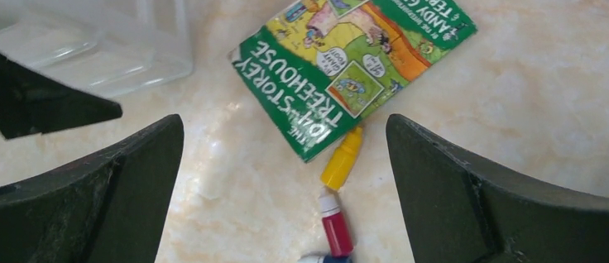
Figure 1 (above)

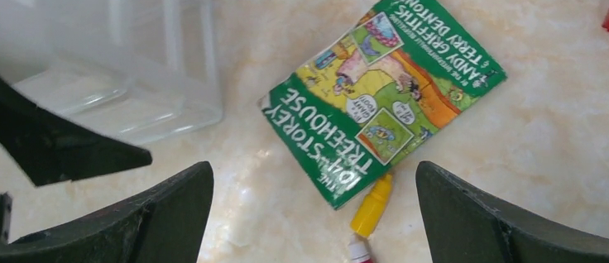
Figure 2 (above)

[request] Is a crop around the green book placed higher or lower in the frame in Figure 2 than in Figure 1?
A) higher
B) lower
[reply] B) lower
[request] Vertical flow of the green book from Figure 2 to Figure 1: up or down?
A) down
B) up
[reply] B) up
